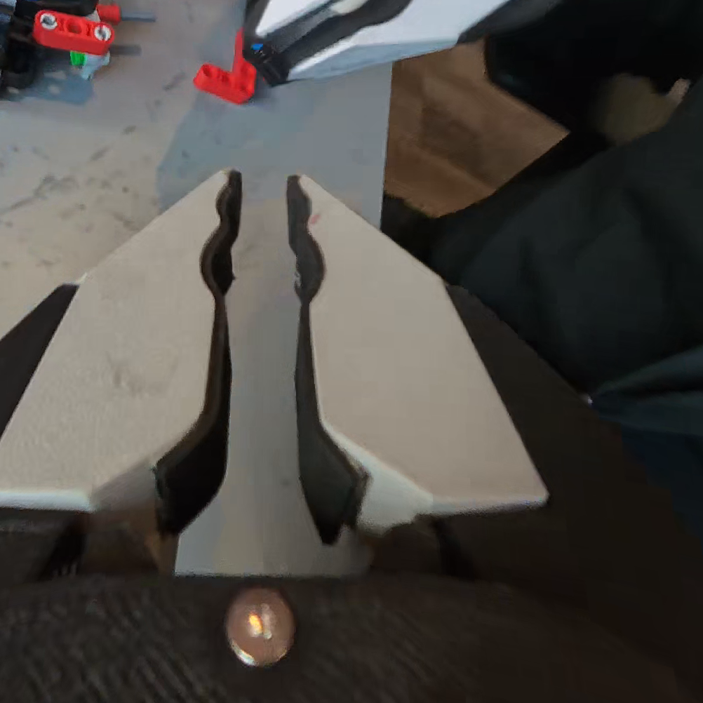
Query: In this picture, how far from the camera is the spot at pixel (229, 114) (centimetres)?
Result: It's about 20.8 centimetres away.
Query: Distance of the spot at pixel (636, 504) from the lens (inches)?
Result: Around 2.9 inches.
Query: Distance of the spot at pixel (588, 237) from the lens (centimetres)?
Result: I'd say 26.3 centimetres.
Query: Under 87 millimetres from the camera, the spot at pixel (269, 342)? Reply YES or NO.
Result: NO
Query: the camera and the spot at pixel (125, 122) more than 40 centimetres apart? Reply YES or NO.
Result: NO
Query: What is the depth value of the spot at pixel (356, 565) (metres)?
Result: 0.215 metres or so.
